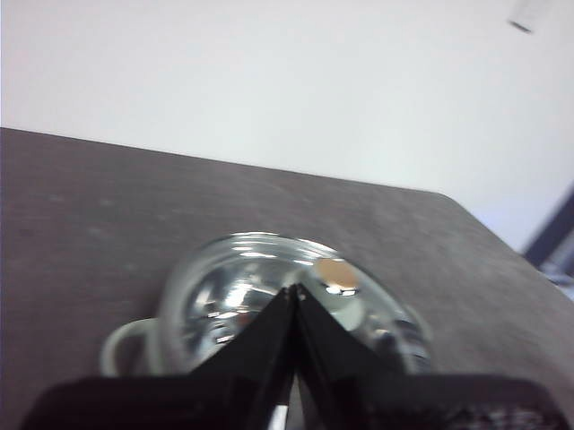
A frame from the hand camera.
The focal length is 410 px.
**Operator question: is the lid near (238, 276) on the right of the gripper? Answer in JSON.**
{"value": false}

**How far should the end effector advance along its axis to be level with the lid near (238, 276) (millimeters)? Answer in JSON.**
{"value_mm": 216}

